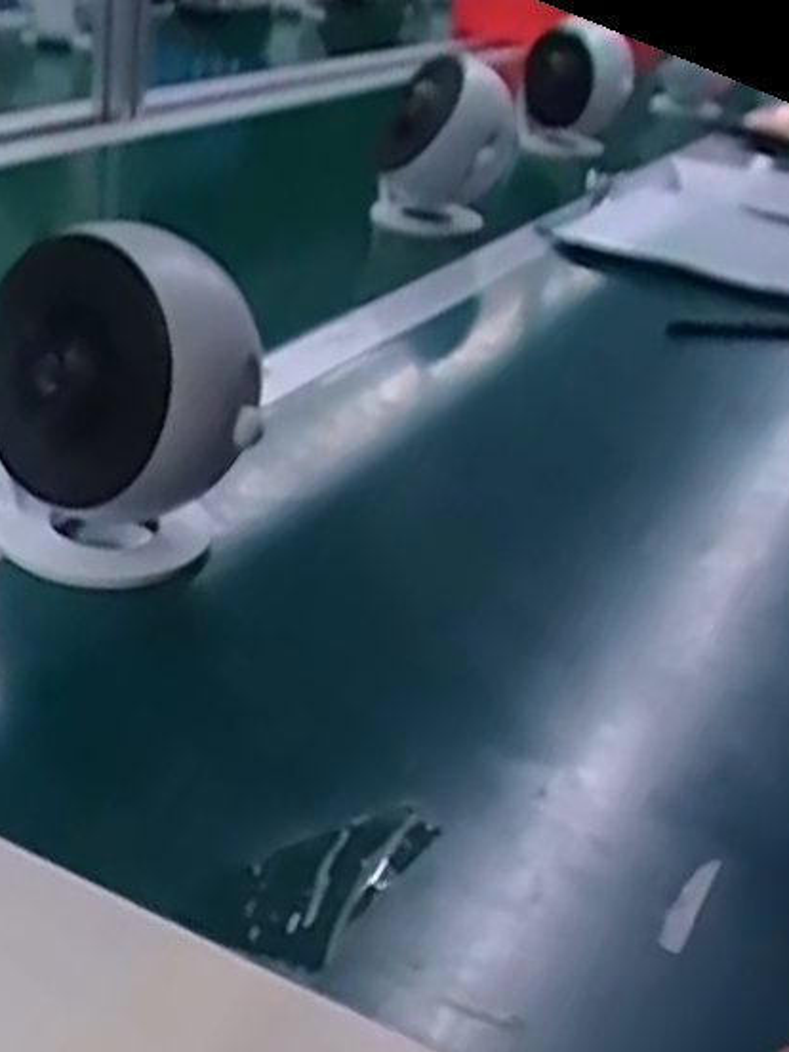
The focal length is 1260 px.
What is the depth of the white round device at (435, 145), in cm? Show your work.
Opposite edges: (476, 56), (391, 232)
Physical size ≈ 15.3 cm
Size in the image = √((476 - 391)² + (232 - 56)²) = 195 px
Depth = focal length × physical size / size in the image = 1260 × 15.3 / 195 = 98.9 cm
